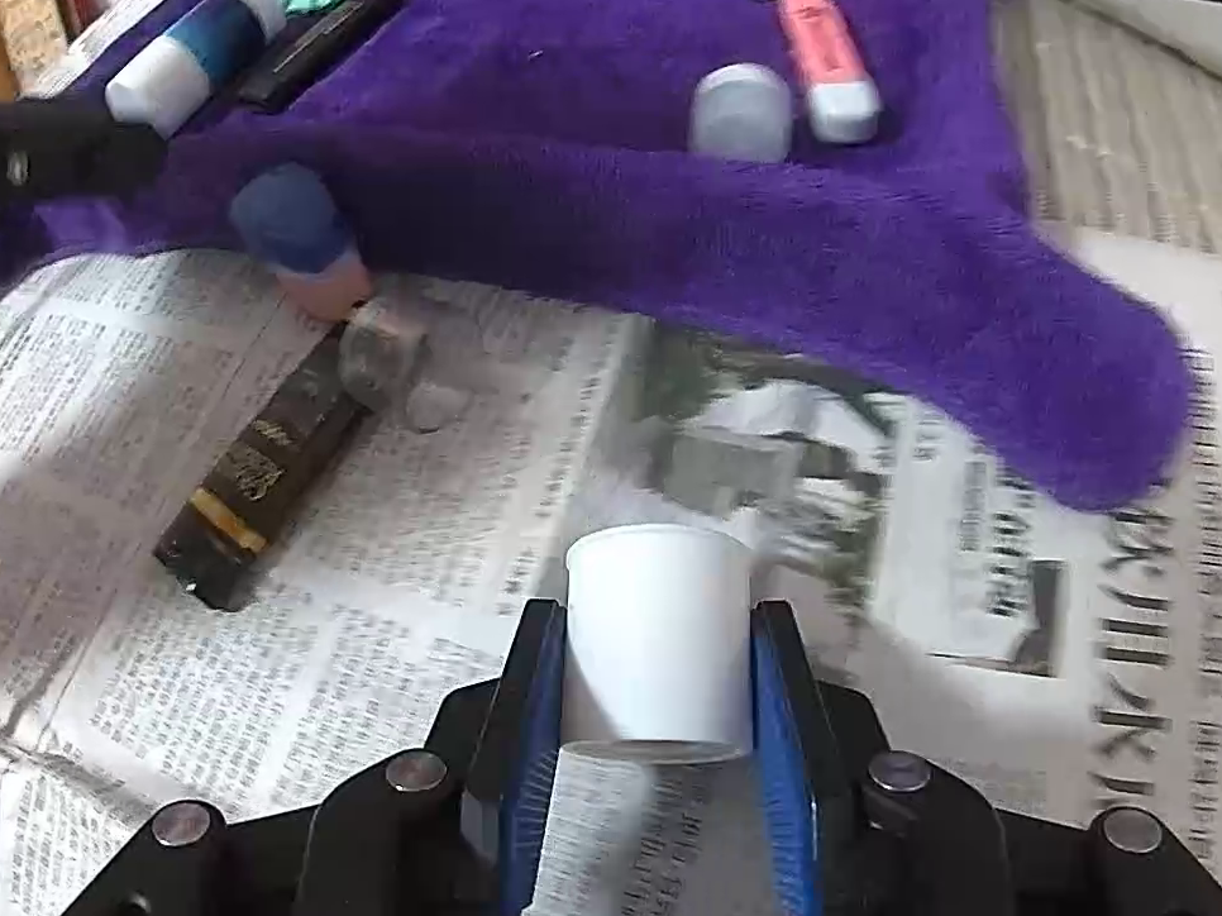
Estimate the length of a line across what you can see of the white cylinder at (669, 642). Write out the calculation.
True size ≈ 2.5 cm
Edges: (567, 642), (749, 643)
Size in the image = √((749 − 567)² + (643 − 642)²) = 182 px
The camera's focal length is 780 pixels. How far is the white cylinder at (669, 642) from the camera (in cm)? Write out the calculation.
Depth = focal length × true size ÷ size in the image = 780 × 2.5 ÷ 182 = 10.7 cm
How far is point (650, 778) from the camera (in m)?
0.12
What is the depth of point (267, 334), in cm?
18.4
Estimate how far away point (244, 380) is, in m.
0.18
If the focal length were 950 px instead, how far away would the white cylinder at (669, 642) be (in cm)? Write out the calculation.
Depth = focal length × true size ÷ size in the image = 950 × 2.5 ÷ 182 = 13.0 cm
